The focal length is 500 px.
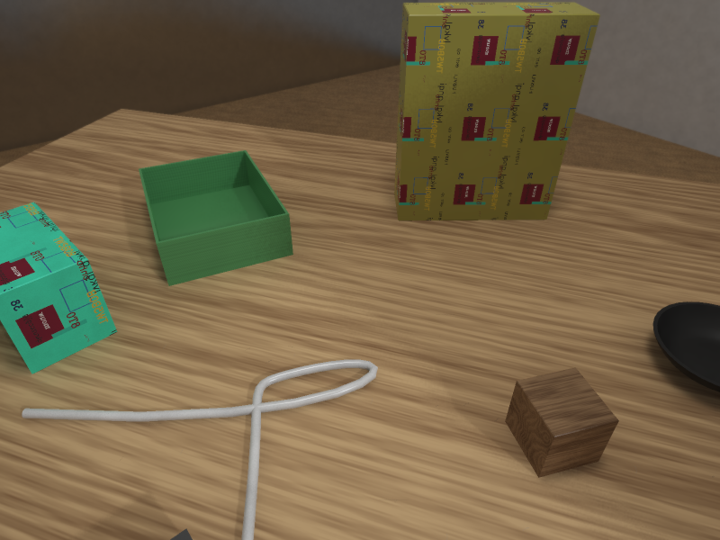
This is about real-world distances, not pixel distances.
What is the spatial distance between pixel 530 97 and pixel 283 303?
0.990ft

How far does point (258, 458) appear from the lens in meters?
0.315

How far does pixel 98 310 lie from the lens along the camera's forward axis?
0.391m

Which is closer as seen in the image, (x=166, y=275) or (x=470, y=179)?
(x=166, y=275)

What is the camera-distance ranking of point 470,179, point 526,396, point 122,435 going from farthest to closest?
1. point 470,179
2. point 122,435
3. point 526,396

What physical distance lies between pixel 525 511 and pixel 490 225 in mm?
321

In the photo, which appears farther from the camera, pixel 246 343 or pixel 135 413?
pixel 246 343

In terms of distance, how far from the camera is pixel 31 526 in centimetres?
28.5

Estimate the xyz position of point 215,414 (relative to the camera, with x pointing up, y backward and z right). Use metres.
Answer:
(-0.099, -0.341, -0.099)

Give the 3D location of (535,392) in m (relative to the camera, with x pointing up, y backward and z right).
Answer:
(-0.076, -0.308, 0.109)

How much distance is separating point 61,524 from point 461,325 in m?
0.306

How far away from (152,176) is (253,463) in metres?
0.376

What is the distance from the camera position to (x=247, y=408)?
343 millimetres

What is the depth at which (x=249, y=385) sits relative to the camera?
1.205 ft

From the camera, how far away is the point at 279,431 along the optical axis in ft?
1.101

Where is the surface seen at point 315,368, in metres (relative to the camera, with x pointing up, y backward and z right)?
(-0.074, -0.373, -0.033)

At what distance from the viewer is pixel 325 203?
0.584 m

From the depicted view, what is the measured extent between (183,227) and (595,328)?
417mm

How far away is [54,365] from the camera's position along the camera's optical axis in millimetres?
383

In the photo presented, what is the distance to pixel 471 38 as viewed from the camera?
17.33 inches

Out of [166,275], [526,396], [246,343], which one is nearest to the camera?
[526,396]

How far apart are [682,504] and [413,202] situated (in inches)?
13.77
